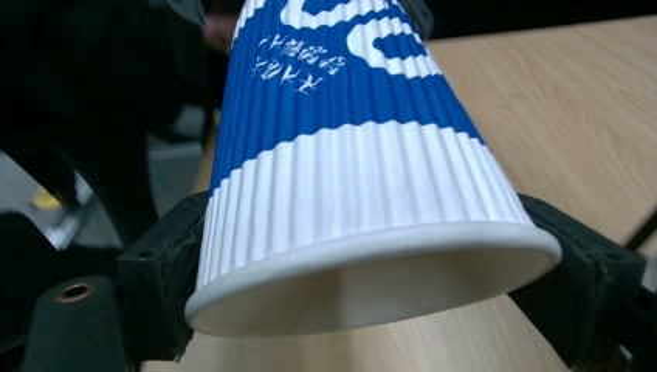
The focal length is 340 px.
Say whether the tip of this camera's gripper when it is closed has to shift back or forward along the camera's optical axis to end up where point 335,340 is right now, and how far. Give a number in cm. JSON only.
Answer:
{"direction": "forward", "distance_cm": 7.3}

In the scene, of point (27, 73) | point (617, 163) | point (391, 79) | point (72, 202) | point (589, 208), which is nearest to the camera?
point (391, 79)

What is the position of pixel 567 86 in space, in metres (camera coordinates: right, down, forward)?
(0.249, -0.104, 0.344)

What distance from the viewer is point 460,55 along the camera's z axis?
1.365 feet

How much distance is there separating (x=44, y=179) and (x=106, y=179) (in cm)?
98.9

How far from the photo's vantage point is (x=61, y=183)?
1162 mm

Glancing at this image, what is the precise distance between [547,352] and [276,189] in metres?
0.191

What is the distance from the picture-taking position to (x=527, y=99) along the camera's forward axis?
1.094 feet

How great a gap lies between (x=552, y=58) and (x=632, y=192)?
0.218 metres

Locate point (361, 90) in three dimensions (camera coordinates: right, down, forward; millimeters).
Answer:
(6, -18, 63)

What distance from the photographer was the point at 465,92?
1.161 feet

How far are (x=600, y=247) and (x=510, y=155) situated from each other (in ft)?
0.793

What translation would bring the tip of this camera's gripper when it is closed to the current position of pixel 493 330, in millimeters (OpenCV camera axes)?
(82, 71, 70)

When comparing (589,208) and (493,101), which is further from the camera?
(493,101)

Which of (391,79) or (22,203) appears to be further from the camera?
(22,203)

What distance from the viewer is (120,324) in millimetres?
54

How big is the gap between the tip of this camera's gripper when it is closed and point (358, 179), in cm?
6.2

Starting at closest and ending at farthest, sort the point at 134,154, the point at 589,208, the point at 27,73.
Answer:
the point at 589,208
the point at 27,73
the point at 134,154

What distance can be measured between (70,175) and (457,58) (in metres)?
1.302

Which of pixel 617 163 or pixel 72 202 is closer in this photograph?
pixel 617 163

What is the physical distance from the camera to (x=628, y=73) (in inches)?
13.75

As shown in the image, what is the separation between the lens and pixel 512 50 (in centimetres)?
41.2

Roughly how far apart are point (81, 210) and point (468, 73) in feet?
4.212

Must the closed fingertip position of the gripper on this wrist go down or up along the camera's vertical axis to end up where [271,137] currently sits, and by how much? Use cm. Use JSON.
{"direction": "up", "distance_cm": 1.7}

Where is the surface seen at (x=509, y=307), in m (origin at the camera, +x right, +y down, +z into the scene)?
(0.104, 0.069, 0.191)

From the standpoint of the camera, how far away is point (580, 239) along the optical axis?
0.213 feet

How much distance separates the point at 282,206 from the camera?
5.2 centimetres
